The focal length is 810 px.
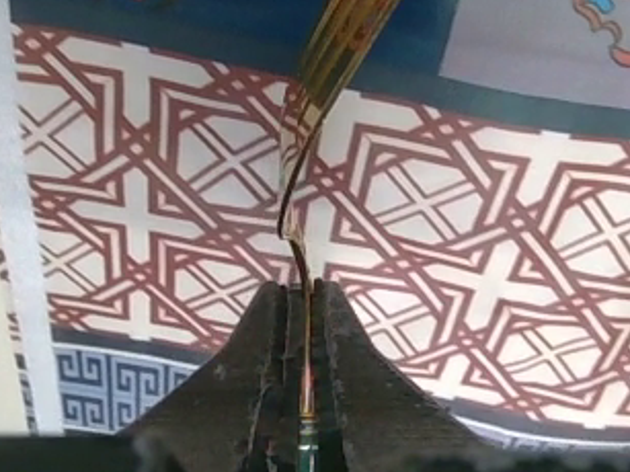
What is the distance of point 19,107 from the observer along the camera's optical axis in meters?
0.151

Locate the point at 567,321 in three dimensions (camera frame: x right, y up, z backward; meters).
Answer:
(0.055, -0.018, -0.176)

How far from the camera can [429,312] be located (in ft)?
0.589

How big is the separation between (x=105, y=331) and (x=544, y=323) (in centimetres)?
10.3

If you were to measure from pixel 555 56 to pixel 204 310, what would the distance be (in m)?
0.098

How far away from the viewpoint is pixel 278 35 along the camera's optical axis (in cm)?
13.4

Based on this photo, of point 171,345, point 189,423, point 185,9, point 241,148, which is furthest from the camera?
point 171,345

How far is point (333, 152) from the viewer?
150 millimetres

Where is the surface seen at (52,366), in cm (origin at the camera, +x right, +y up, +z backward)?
(-6.8, -3.4, -20.9)

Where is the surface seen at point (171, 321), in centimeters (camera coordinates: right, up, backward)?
(-3.4, -2.0, -19.2)

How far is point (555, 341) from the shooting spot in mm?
181

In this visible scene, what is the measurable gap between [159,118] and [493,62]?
0.062m

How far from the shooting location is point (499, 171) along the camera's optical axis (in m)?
0.149

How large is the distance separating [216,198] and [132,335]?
0.053 metres

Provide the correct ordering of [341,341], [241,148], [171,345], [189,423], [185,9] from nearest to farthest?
[189,423]
[341,341]
[185,9]
[241,148]
[171,345]

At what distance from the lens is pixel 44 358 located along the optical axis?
207mm

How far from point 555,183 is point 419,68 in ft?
0.118

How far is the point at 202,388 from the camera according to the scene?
9.3cm

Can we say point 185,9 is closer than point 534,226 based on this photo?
Yes

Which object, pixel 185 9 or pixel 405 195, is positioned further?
pixel 405 195

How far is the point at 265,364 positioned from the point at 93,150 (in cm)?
7.4

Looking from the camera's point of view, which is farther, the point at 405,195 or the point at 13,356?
the point at 13,356

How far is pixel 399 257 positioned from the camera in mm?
170
